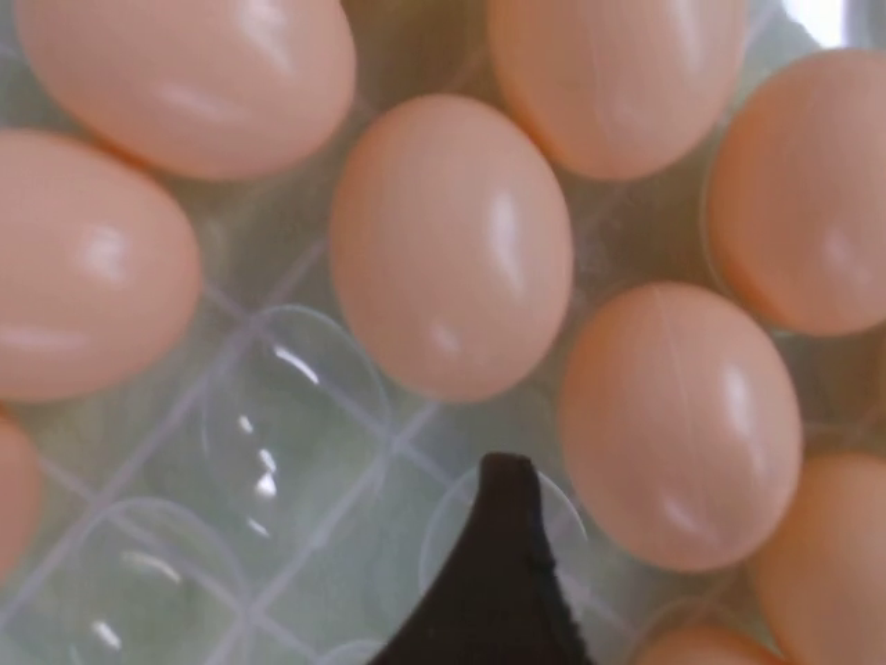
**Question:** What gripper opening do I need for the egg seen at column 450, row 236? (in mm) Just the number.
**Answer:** 45

